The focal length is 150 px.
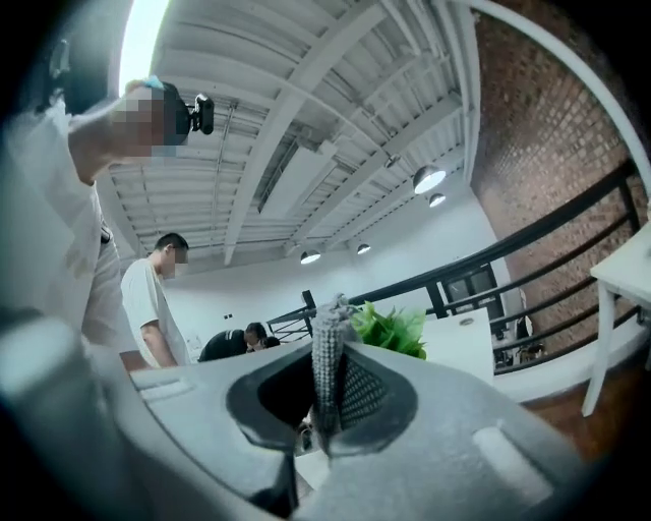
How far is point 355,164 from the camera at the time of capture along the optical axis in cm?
254.1

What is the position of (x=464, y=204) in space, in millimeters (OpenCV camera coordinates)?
(4355, -1800, 3743)

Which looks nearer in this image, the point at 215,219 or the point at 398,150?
the point at 398,150

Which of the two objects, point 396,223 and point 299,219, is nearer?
point 299,219

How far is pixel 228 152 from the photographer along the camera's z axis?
57.27 inches

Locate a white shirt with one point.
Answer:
[153, 304]

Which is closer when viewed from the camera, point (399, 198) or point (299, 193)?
point (299, 193)

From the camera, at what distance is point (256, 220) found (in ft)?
10.051

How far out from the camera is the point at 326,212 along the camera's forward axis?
3.403 meters

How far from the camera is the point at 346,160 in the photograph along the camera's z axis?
93.10 inches

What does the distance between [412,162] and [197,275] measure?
5835 mm

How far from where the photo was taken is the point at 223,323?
10.691 ft

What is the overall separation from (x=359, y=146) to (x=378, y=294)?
236.2 cm

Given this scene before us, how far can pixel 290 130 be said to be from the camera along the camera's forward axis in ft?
5.021

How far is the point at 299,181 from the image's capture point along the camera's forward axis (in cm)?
204.6

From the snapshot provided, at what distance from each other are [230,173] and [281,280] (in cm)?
332.7

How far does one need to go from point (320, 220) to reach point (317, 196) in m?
0.588

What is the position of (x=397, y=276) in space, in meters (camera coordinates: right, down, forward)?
(2.744, 0.599, 5.664)
